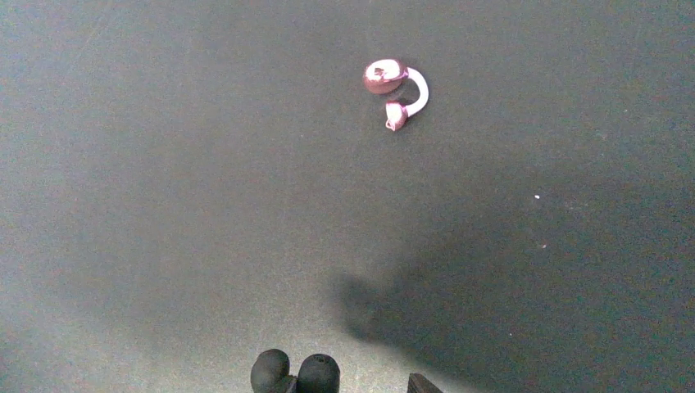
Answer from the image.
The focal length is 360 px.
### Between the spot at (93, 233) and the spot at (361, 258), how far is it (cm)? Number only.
16.4

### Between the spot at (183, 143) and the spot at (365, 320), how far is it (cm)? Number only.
13.6

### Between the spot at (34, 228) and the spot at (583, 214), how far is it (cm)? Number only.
30.0

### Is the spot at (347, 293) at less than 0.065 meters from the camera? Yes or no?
no

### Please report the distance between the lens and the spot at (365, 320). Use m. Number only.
0.144

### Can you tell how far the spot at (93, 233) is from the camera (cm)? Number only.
20.6

